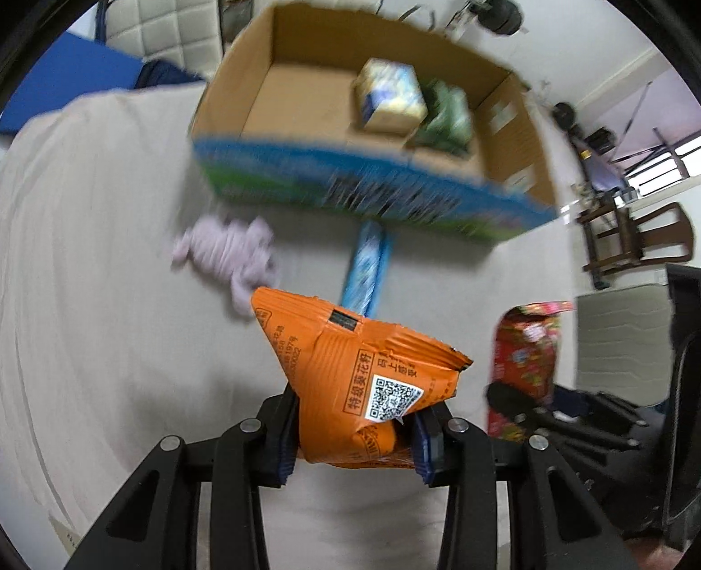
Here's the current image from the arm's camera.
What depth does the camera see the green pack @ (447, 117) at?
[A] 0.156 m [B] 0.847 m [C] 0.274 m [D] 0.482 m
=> C
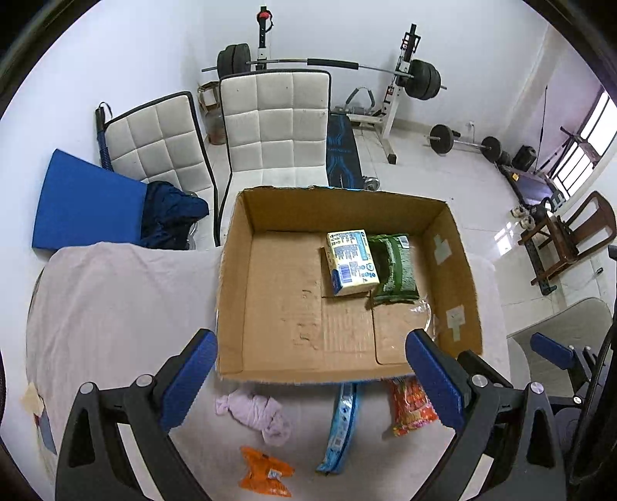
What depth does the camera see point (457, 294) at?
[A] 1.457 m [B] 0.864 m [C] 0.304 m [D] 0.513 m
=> C
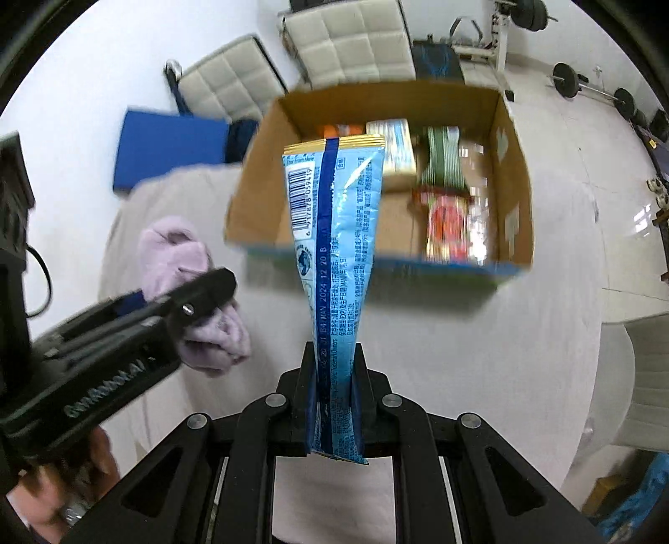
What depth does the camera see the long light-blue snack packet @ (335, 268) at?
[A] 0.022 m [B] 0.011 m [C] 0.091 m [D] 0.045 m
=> C
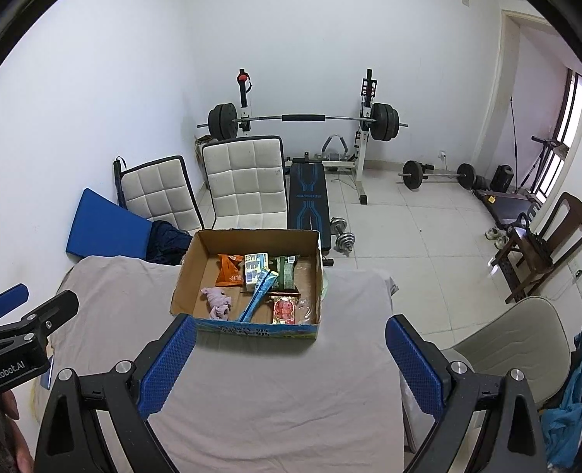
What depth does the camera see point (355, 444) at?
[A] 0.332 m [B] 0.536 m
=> A
